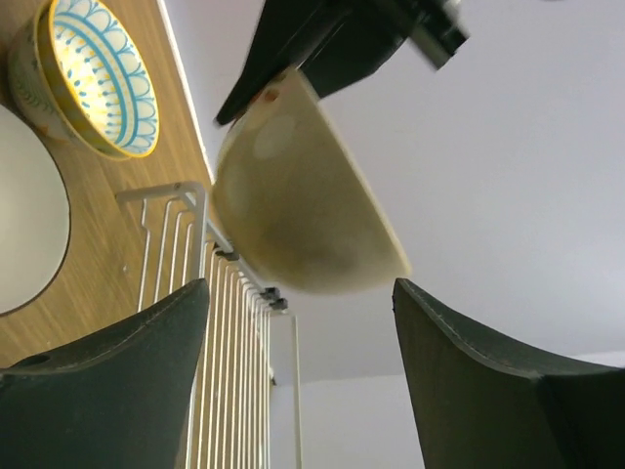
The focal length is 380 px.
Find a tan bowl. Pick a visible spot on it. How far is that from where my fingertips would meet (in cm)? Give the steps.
Where the fingertips would meet: pixel (299, 287), depth ≈ 14.9 cm
Tan bowl: pixel (298, 210), depth ≈ 15.8 cm
Forward = object depth - fingertip depth = 15.8 - 14.9 = 0.9 cm
Right of the fingertips ≈ -0.1 cm
Down from the fingertips ≈ -3.0 cm
Distance = √(forward² + right² + down²) = √(0.9² + (-0.1)² + (-3.0)²) = 3.1 cm
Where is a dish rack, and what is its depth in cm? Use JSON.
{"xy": [227, 429], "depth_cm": 57.2}
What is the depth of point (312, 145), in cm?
14.9
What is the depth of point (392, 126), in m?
0.630
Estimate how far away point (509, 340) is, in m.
0.084
